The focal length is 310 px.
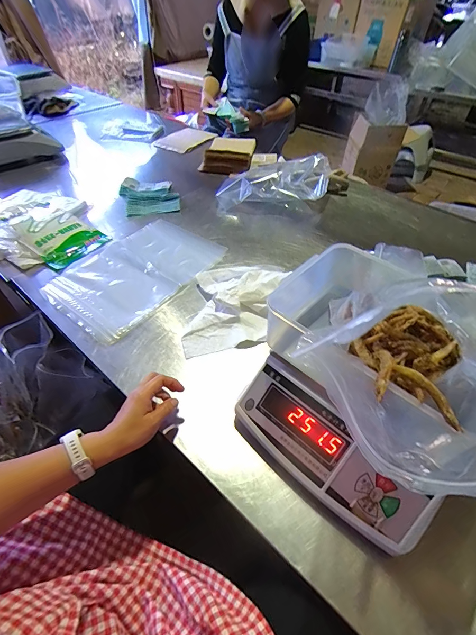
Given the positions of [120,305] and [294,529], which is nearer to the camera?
[294,529]

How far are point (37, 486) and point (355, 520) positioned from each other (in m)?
0.374

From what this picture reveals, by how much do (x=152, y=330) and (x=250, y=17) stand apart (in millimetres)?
1637

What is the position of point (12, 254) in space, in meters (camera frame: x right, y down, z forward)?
(-0.510, -0.142, 0.712)

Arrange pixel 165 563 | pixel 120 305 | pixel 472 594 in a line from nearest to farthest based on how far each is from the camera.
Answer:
pixel 472 594 < pixel 165 563 < pixel 120 305

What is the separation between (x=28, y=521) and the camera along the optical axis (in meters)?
0.408

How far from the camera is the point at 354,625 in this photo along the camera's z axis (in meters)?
0.340

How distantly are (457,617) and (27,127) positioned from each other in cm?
146.1

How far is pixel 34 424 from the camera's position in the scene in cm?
74.7

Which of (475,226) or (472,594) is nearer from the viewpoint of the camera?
(472,594)

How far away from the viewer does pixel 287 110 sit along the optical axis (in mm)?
1652

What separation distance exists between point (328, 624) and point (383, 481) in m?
0.380

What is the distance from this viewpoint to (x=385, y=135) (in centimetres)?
182.6

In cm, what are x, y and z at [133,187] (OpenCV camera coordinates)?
(-32.6, -40.7, 98.2)

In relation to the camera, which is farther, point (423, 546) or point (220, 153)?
point (220, 153)

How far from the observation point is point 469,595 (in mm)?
356

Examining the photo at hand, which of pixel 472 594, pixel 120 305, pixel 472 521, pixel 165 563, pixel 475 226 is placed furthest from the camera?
pixel 475 226

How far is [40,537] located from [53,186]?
1.114m

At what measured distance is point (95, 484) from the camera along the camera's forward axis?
0.850 metres

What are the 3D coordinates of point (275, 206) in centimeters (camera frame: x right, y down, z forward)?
(11.3, -33.0, 93.7)

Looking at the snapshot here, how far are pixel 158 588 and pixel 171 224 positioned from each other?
75.3 cm

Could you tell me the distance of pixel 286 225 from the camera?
2.934 ft

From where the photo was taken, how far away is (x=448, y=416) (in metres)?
0.285
